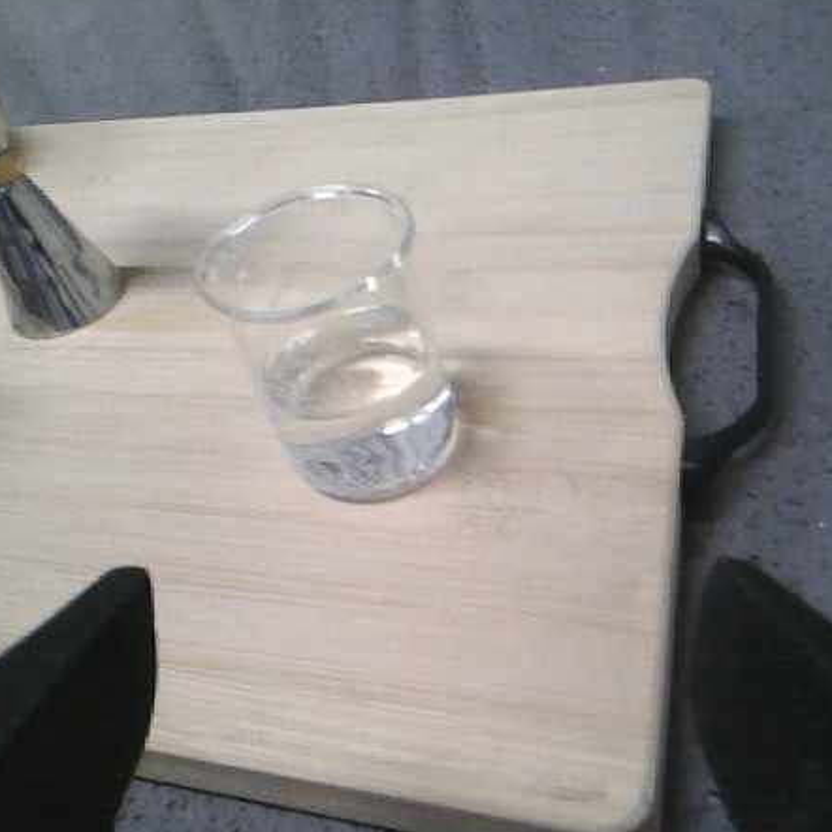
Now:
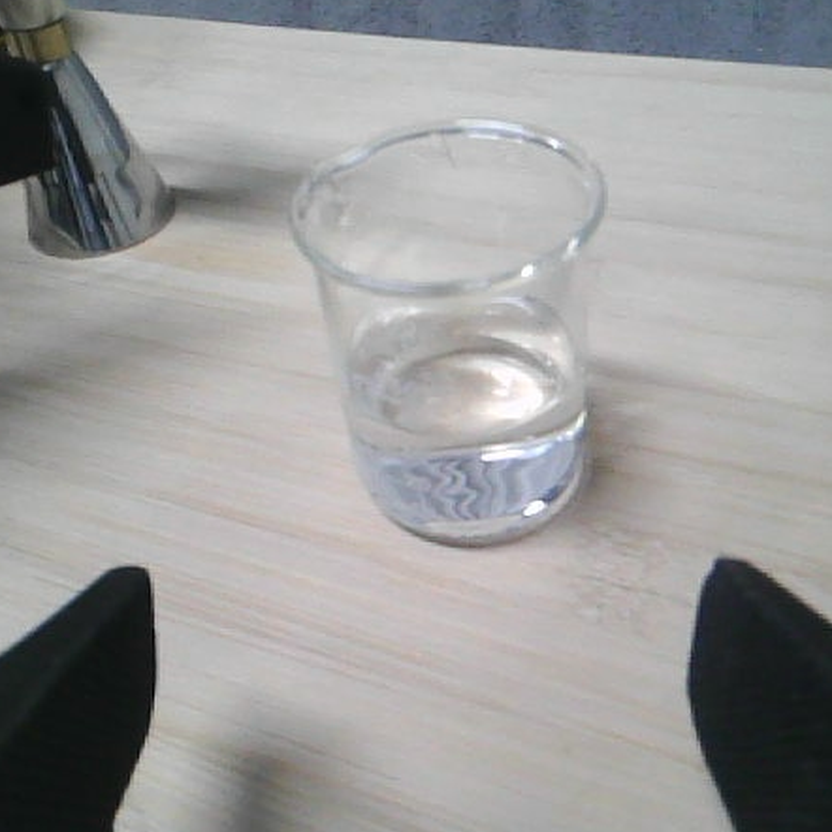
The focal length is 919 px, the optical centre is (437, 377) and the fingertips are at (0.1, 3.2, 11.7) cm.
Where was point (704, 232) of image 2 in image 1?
[548, 235]
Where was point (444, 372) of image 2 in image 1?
[344, 375]
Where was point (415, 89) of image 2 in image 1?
[313, 152]
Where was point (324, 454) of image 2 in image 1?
[265, 454]
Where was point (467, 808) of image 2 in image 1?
[387, 671]
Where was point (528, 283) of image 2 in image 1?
[374, 295]
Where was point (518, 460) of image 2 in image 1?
[406, 430]
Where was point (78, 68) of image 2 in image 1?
[27, 185]
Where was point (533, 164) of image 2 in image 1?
[361, 210]
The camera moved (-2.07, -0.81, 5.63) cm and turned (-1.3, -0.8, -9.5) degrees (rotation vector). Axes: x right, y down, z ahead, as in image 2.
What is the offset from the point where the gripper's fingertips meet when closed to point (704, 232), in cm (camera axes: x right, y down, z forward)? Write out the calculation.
Same point in image 1: (548, 235)
Lens distortion: small
Without the rotation = (548, 235) rotated by (1.3, 0.8, 9.5) degrees = (585, 235)
Parallax in x = 585 − 704 = -119 px
Pixels from centre = 585 − 437 = 148 px
Depth = (focal length × move right − pixels from centre × move ahead) / parallax = (919 × (-2.07) − 148 × 5.63) / (-119) = (-1902.33 − 833.24) / (-119) = -2735.57 / (-119) = 23.0 cm
Right of the camera = (x − centre x) × depth / focal length = (704 − 437) × 23.0 / 919 = 6.7 cm
Down from the camera = (y − centre y) × depth / focal length = (232 − 377) × 23.0 / 919 = -3.6 cm
Offset = (right, down, depth) − fingertips = (6.7, -3.6, 23.0) − (0.1, 3.2, 11.7) = (6.6, -6.8, 11.3) cm
Between the fingers? no
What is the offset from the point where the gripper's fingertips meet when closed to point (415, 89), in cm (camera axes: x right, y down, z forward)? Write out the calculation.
Same point in image 1: (313, 152)
Lens distortion: small
Without the rotation = (313, 152) rotated by (1.3, 0.8, 9.5) degrees = (366, 114)
Parallax in x = 366 − 415 = -49 px
Pixels from centre = 366 − 437 = -71 px
Depth = (focal length × move right − pixels from centre × move ahead) / parallax = (919 × (-2.07) − (-71) × 5.63) / (-49) = (-1902.33 − (-399.73)) / (-49) = -1502.6 / (-49) = 30.7 cm
Right of the camera = (x − centre x) × depth / focal length = (415 − 437) × 30.7 / 919 = -0.7 cm
Down from the camera = (y − centre y) × depth / focal length = (89 − 377) × 30.7 / 919 = -9.6 cm
Offset = (right, down, depth) − fingertips = (-0.7, -9.6, 30.7) − (0.1, 3.2, 11.7) = (-0.8, -12.8, 19.0) cm
Between the fingers? no
